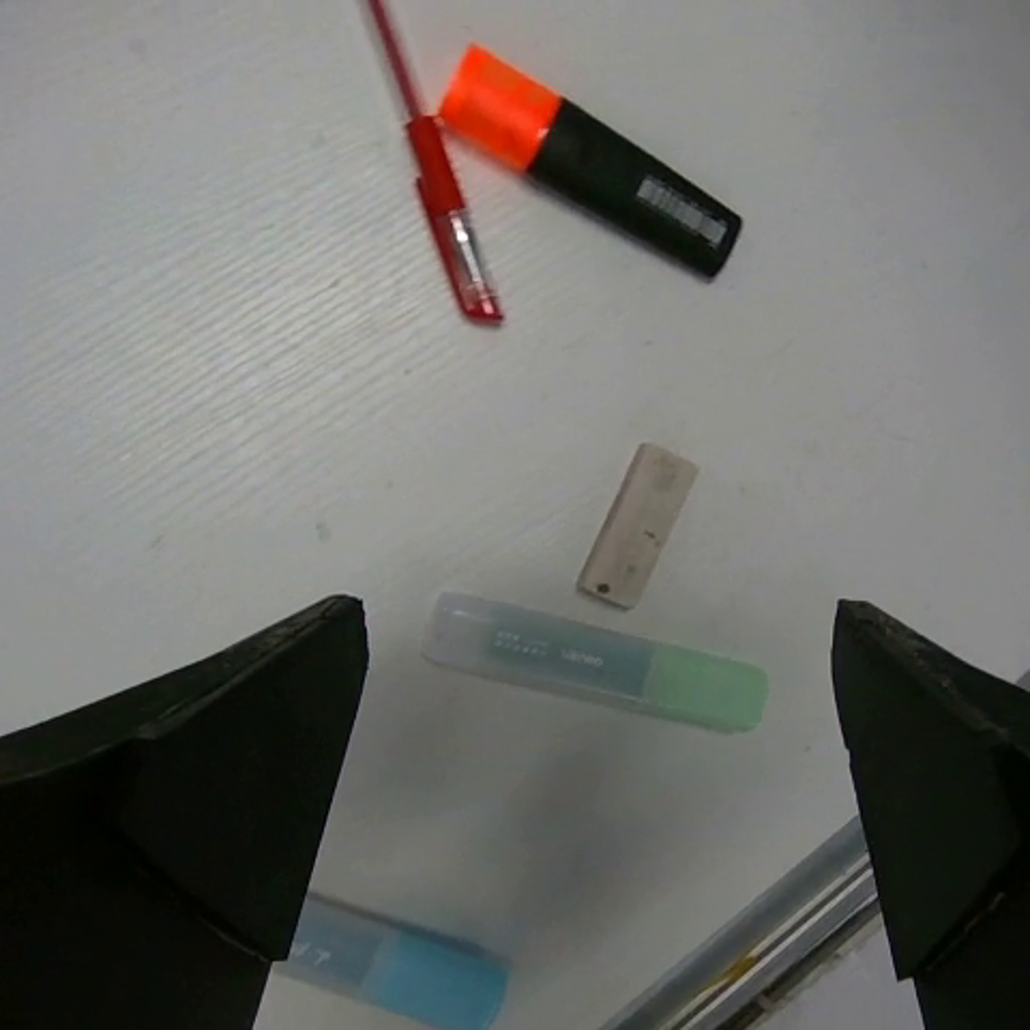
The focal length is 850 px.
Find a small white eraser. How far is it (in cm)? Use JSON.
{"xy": [657, 481], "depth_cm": 28.9}
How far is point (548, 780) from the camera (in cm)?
28.9
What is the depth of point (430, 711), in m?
0.277
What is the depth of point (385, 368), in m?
0.267
